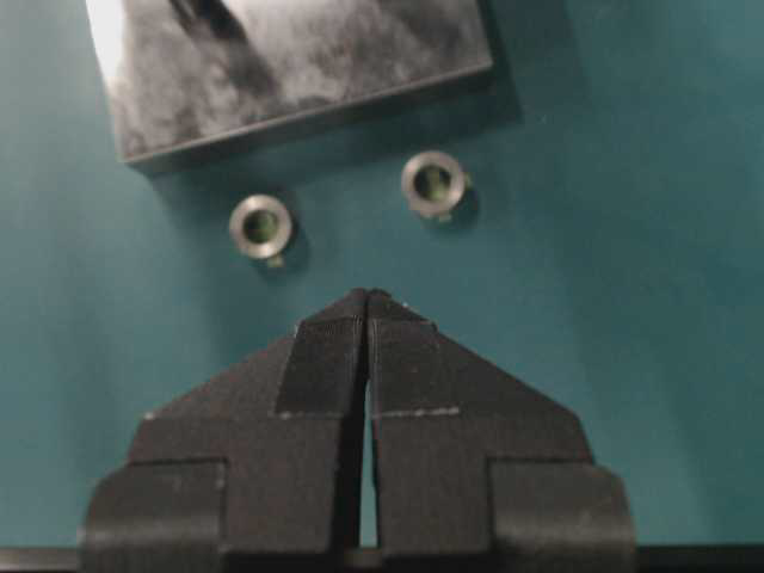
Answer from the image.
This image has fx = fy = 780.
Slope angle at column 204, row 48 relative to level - 2°
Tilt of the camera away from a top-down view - 9°
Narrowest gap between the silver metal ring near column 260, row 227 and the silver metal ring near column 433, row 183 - 4.6 cm
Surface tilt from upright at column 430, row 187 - 71°
